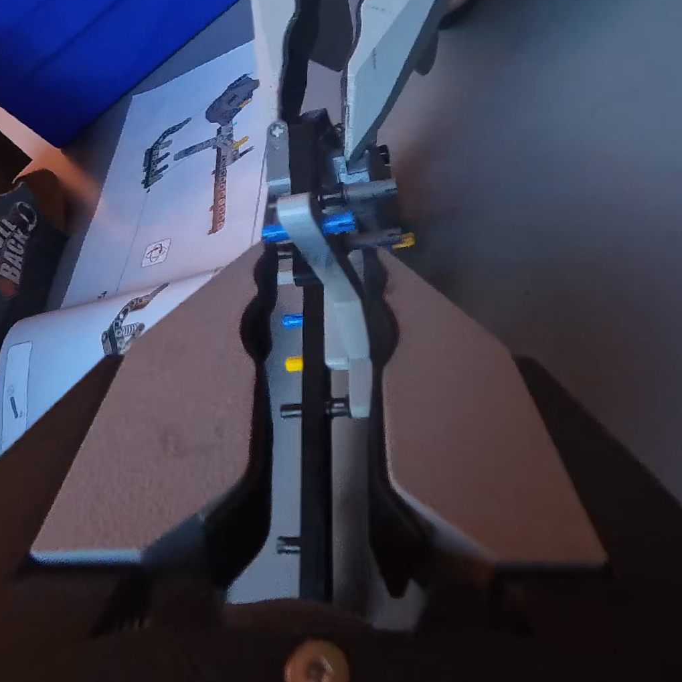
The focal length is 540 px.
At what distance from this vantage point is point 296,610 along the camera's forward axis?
163mm

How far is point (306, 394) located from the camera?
0.162 m

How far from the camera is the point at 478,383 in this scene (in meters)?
0.090

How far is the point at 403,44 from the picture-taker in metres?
0.158

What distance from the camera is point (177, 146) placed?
0.315 m

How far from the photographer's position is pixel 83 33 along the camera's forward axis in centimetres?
33.8

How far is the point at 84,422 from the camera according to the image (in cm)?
8.1

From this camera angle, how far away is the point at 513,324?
183 millimetres
